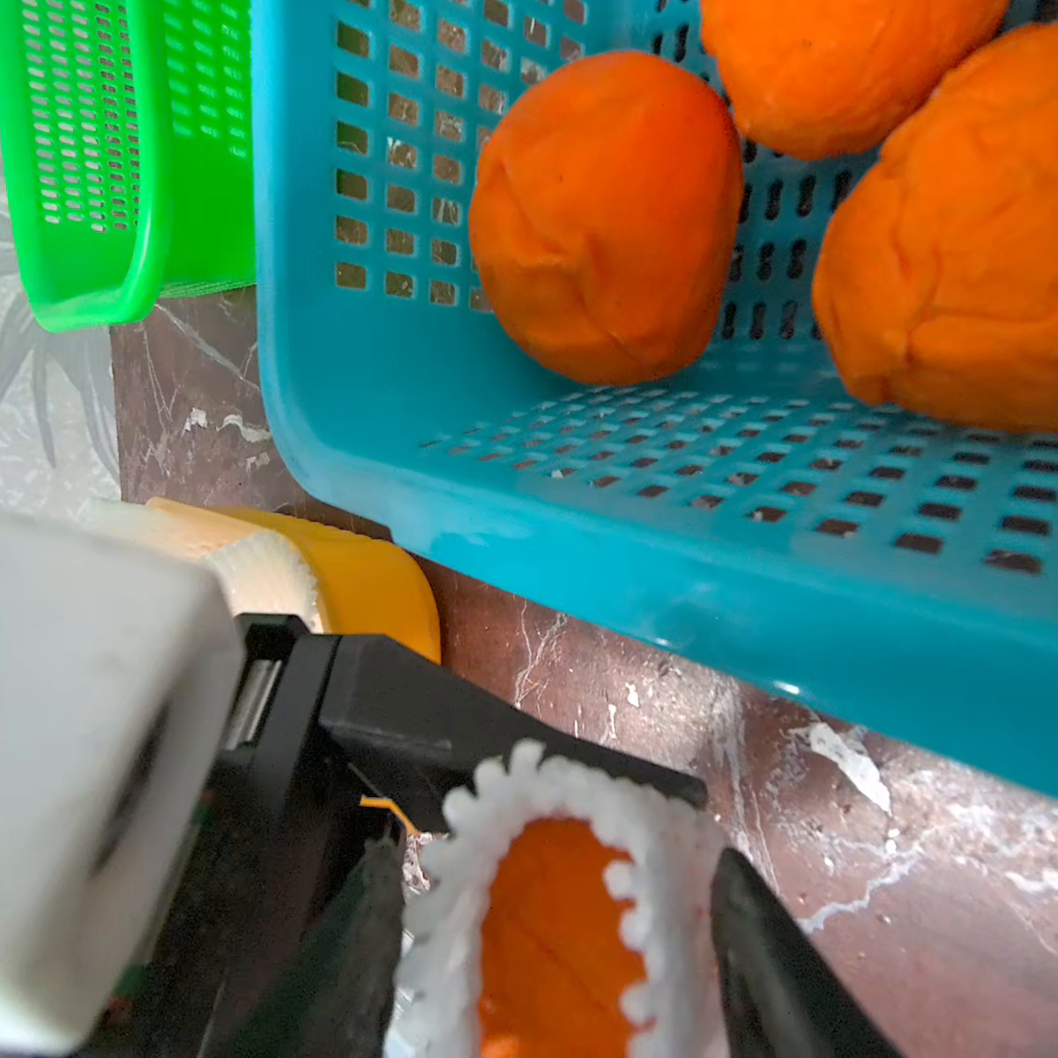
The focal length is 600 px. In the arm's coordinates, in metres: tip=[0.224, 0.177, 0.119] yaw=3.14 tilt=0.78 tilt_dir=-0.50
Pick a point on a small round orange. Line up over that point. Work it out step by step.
Small round orange: pixel (826, 68)
Spot straight below the gripper: (800, 679)
Error right in the picture: about 0.015 m
Error up in the picture: about 0.131 m
Picture right, in the arm's axes = (cos(yaw), sin(yaw)) = (cos(3.14), sin(3.14)) = (-1.000, 0.002)
Picture up, in the arm's axes = (-sin(yaw), cos(yaw)) = (-0.002, -1.000)
Move = error right * picture right + error up * picture up = 0.015 * (-1.000, 0.002) + 0.131 * (-0.002, -1.000) = (-0.015, -0.131) m
Goal = tip + move = (0.224, 0.177) + (-0.015, -0.131) = (0.209, 0.046) m
Distance to move = sqrt((-0.015)^2 + (-0.131)^2) = 0.132 m
Lined up before the move (within 0.02 m)? 0.132 >= 0.02, so no
